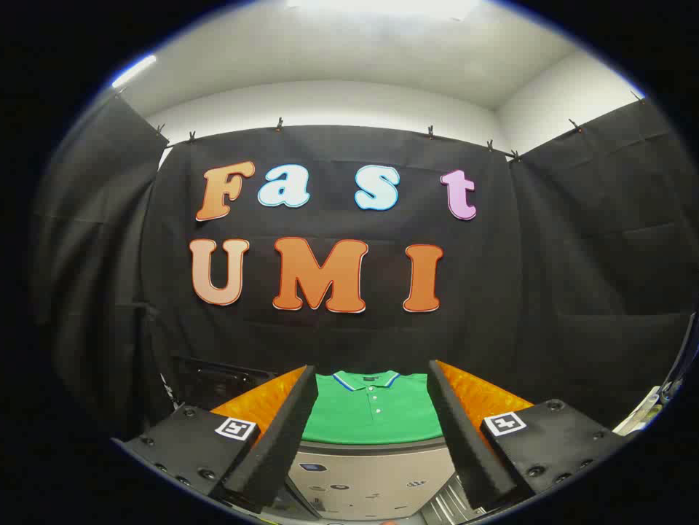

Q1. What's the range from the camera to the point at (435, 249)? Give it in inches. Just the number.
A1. 39.3

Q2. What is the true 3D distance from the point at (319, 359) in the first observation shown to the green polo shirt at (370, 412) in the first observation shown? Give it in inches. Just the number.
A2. 22.9

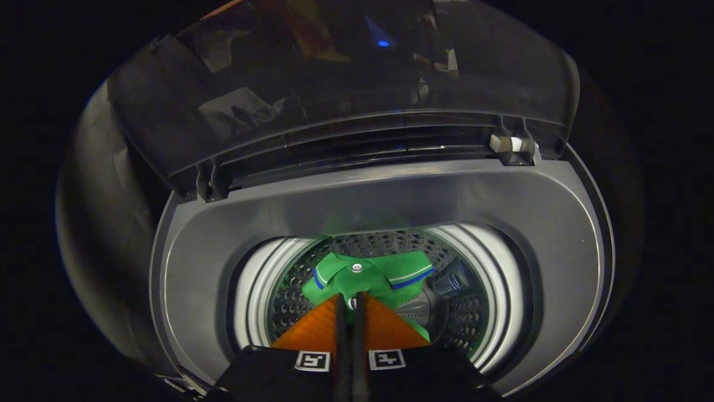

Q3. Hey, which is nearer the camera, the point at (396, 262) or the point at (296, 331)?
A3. point at (296, 331)

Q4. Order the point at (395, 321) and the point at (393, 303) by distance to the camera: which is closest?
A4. point at (395, 321)

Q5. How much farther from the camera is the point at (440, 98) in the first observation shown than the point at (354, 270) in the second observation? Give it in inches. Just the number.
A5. 47.0

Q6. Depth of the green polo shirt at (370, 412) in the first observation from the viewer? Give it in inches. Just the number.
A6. 15.9

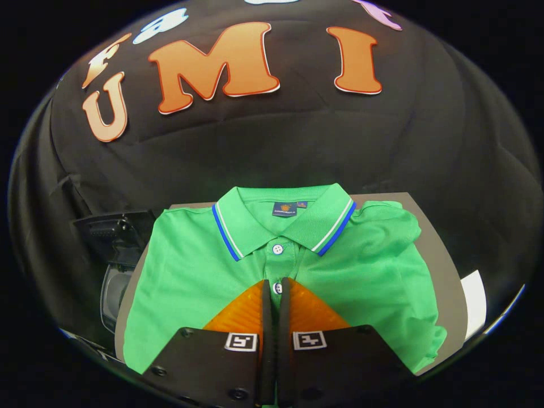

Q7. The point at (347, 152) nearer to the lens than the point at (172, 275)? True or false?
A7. false

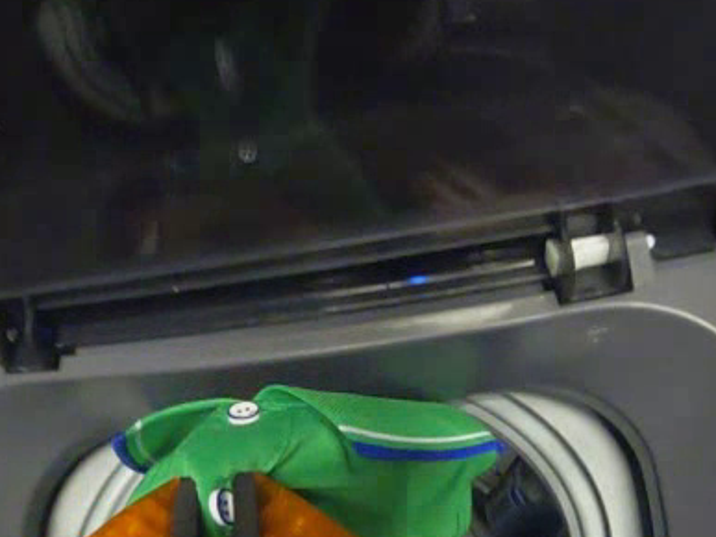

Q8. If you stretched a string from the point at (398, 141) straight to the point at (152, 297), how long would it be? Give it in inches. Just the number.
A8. 5.7

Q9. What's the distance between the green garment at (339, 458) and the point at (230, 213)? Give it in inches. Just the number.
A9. 5.7

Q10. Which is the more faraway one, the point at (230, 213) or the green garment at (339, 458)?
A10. point at (230, 213)

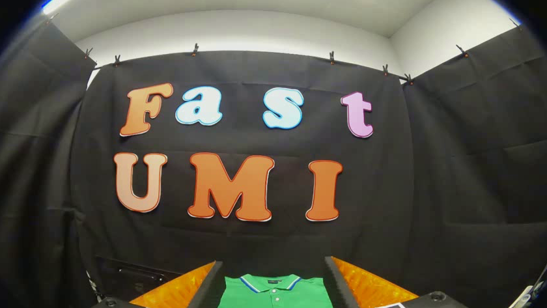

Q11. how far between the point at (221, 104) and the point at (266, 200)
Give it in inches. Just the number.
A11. 23.3

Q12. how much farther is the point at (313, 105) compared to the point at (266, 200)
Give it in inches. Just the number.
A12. 5.6

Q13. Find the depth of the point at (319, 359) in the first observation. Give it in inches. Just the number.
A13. 37.2

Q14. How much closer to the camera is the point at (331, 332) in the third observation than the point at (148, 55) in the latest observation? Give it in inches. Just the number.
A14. 44.1

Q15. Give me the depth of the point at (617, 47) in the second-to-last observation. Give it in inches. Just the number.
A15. 8.1

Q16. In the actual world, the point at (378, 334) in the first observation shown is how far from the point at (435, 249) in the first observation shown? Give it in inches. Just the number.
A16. 19.5

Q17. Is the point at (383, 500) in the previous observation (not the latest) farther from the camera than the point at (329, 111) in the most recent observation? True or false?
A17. false

